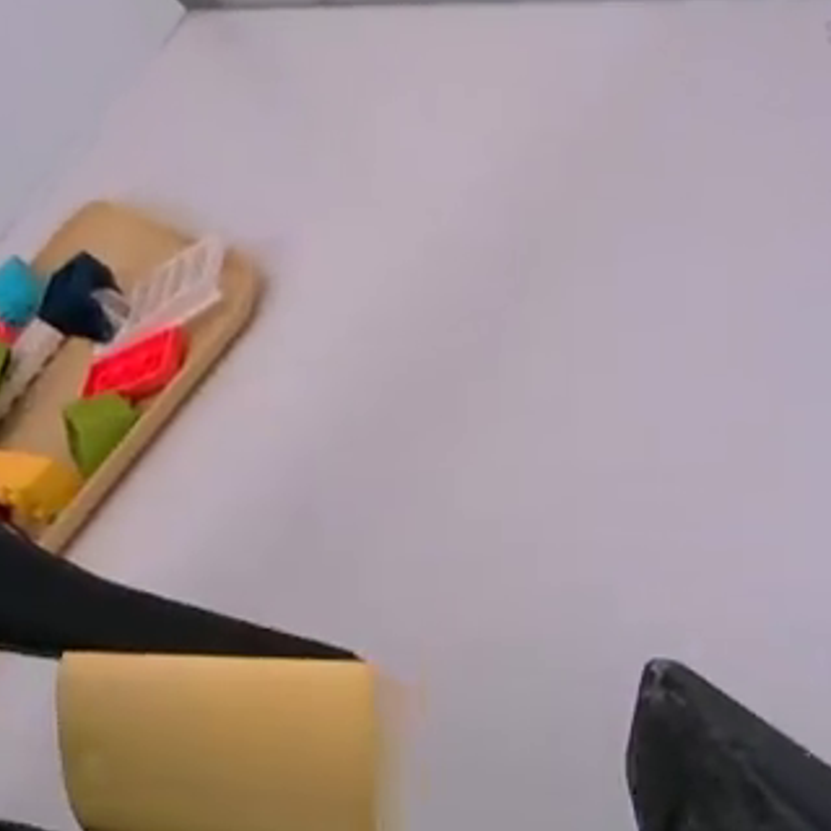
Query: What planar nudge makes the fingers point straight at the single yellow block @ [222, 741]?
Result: 0.6 cm to the left; 0.8 cm down.
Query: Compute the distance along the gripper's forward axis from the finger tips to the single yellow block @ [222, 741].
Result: Approximately 0.5 cm.
